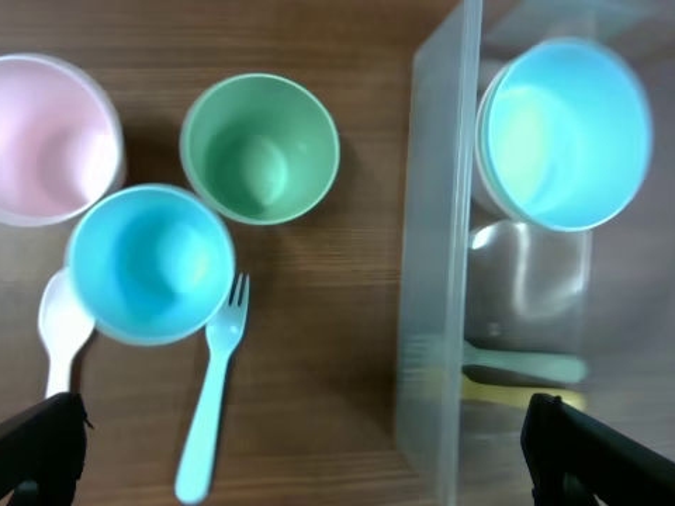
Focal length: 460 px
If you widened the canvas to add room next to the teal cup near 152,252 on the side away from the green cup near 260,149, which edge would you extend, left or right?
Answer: left
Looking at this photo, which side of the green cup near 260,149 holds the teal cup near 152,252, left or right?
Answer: left
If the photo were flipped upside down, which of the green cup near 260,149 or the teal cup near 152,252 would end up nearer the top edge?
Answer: the teal cup
